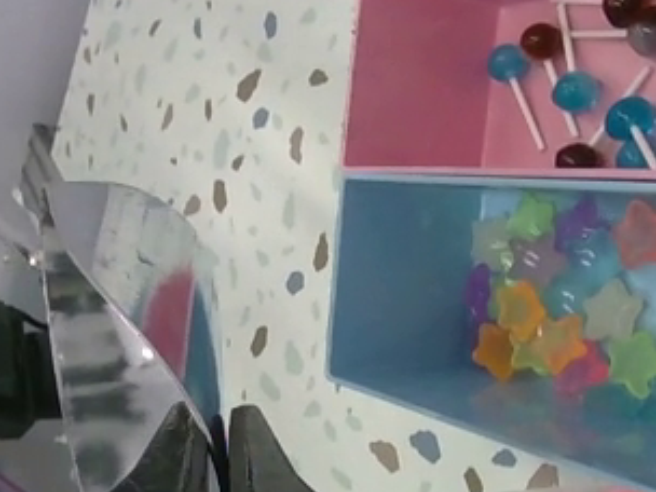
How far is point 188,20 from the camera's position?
0.56 metres

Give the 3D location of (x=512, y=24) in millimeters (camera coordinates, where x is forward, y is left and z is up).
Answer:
(335, -68, 82)

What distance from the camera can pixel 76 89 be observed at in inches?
28.21

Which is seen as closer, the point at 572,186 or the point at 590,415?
the point at 572,186

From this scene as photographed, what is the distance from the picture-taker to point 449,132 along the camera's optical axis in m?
0.33

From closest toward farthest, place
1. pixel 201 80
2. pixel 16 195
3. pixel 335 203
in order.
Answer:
pixel 335 203
pixel 201 80
pixel 16 195

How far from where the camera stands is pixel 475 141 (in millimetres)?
339

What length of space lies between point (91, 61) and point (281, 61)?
282 mm

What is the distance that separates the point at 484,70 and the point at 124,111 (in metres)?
0.36

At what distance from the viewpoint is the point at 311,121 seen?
17.51 inches

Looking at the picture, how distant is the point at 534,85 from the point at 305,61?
0.16m

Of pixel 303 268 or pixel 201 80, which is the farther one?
pixel 201 80

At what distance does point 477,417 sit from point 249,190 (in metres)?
0.26

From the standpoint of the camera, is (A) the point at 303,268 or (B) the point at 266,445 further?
(A) the point at 303,268

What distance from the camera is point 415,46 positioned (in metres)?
0.32

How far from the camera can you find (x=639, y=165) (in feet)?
0.92

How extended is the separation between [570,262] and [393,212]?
0.205ft

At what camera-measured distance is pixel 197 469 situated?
0.11m

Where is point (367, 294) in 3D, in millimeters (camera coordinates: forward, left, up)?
(307, -14, -18)

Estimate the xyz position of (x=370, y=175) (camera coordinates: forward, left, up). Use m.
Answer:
(0.288, -0.013, 0.023)

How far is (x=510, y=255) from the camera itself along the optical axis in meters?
0.32

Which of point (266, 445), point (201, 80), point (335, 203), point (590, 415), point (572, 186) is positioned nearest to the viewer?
point (266, 445)

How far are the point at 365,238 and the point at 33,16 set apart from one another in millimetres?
529
